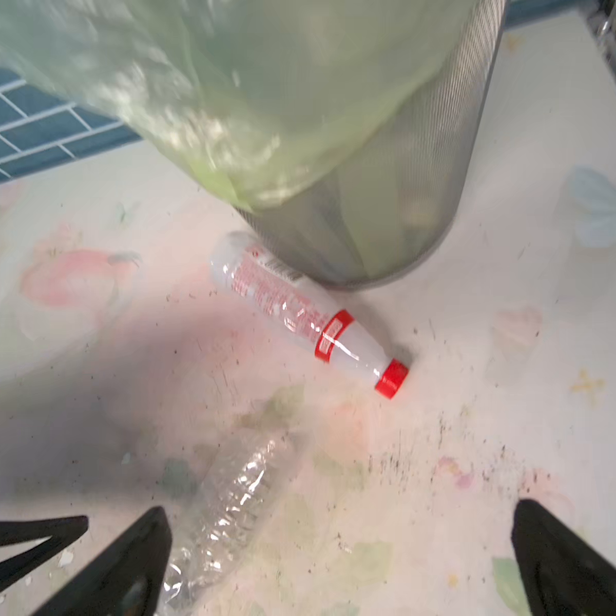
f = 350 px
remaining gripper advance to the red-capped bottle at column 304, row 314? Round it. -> around 8 in
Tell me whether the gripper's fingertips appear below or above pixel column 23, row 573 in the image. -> above
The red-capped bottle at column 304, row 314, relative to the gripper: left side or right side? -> left
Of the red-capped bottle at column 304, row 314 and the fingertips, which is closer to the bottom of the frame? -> the fingertips
